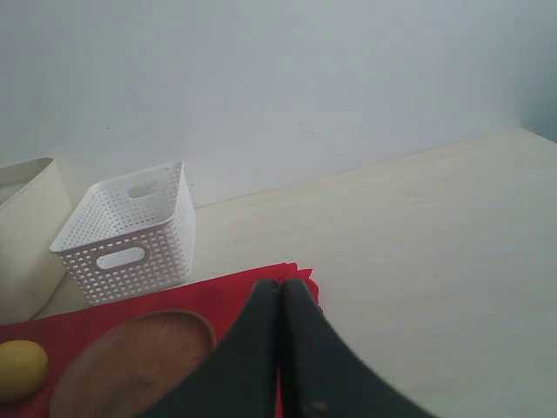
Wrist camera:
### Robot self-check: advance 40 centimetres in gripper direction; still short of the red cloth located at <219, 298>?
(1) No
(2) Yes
1

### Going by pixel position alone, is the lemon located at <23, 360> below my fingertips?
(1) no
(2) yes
2

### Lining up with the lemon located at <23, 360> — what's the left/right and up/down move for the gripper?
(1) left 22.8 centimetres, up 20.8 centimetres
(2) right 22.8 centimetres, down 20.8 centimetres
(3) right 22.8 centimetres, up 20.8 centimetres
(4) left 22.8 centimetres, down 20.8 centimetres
4

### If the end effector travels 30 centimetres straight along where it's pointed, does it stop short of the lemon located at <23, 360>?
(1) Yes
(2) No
2

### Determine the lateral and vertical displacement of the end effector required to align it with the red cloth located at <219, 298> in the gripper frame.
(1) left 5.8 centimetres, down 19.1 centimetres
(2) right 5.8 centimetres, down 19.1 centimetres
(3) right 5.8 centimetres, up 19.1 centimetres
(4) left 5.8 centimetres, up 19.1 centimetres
1

